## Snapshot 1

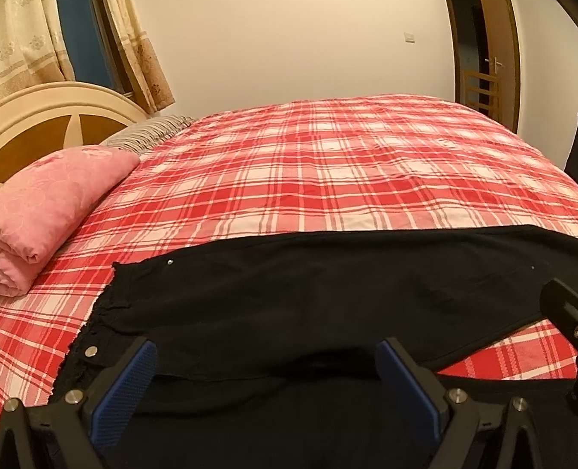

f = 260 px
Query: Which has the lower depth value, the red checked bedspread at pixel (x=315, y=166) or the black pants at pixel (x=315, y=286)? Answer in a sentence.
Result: Comparing the red checked bedspread at pixel (x=315, y=166) with the black pants at pixel (x=315, y=286), the nearer to the camera is the black pants.
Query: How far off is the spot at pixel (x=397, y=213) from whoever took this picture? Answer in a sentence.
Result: The range from the camera to the spot at pixel (x=397, y=213) is 0.374 metres.
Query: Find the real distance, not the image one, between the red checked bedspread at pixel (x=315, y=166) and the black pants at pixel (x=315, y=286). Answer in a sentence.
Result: The distance from the red checked bedspread at pixel (x=315, y=166) to the black pants at pixel (x=315, y=286) is 0.329 metres.
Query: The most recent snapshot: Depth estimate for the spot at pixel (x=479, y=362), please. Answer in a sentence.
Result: Relative to the camera, the spot at pixel (x=479, y=362) sits at a depth of 0.175 metres.
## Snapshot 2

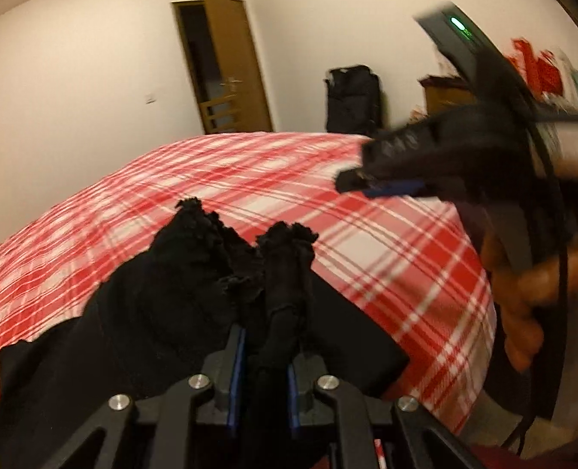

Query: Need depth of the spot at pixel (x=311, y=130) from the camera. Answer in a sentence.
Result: Seen from the camera, the spot at pixel (x=311, y=130) lies at a depth of 2.697 metres.
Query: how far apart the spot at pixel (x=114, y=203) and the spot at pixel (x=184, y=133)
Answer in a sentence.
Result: Between the spot at pixel (x=114, y=203) and the spot at pixel (x=184, y=133), the distance is 2.001 metres.
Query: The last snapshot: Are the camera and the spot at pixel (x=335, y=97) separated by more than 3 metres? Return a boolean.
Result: false
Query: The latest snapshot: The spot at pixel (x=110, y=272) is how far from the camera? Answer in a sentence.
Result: From the lens, the spot at pixel (x=110, y=272) is about 0.286 metres away.
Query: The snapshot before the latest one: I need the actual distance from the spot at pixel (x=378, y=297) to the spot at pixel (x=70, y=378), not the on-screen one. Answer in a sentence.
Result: The distance separating the spot at pixel (x=378, y=297) and the spot at pixel (x=70, y=378) is roughly 0.341 metres.
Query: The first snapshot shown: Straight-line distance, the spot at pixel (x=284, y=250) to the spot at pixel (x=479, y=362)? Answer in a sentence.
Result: From the spot at pixel (x=284, y=250) to the spot at pixel (x=479, y=362) it is 0.254 metres.
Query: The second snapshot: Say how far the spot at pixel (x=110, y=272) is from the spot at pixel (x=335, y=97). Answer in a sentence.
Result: The spot at pixel (x=335, y=97) lies at a distance from the spot at pixel (x=110, y=272) of about 2.362 metres.
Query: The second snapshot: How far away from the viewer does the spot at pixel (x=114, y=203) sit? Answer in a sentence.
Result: The photo places the spot at pixel (x=114, y=203) at a depth of 0.558 metres.
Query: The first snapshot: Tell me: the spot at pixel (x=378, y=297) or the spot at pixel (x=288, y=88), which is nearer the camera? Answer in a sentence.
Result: Comparing the spot at pixel (x=378, y=297) with the spot at pixel (x=288, y=88), the nearer to the camera is the spot at pixel (x=378, y=297).
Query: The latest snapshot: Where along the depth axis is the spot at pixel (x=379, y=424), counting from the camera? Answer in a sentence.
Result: In camera coordinates, the spot at pixel (x=379, y=424) has a depth of 0.059 metres.
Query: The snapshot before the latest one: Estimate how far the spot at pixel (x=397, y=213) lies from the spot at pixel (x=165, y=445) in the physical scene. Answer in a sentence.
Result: The distance separating the spot at pixel (x=165, y=445) and the spot at pixel (x=397, y=213) is roughly 0.401 metres.
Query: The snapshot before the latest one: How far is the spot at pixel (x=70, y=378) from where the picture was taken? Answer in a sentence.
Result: The spot at pixel (x=70, y=378) has a depth from the camera of 0.173 metres.
